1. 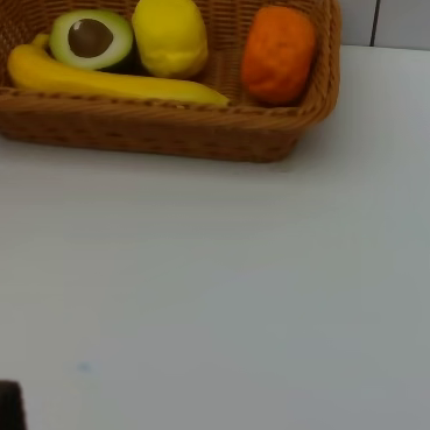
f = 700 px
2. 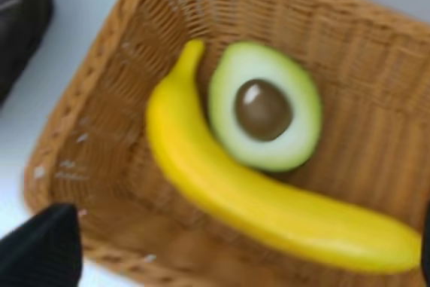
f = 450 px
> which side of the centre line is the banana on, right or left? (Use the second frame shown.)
Right
